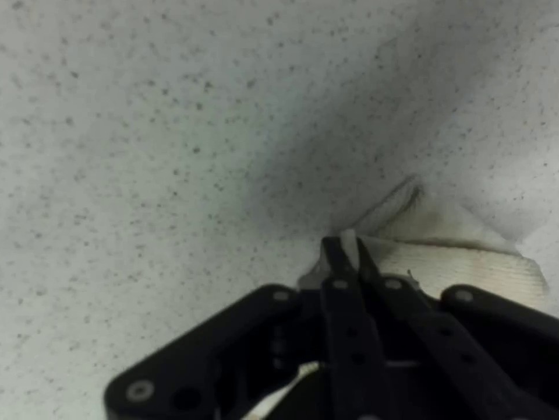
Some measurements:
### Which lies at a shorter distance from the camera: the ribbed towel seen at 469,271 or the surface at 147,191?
The surface at 147,191.

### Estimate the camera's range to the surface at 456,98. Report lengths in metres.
0.165 metres.

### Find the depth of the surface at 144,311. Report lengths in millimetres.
165 millimetres.

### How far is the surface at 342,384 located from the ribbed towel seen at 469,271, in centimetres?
13.5 centimetres.

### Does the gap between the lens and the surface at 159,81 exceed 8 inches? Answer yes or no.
No.

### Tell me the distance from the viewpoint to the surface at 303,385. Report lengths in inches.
3.6 inches.

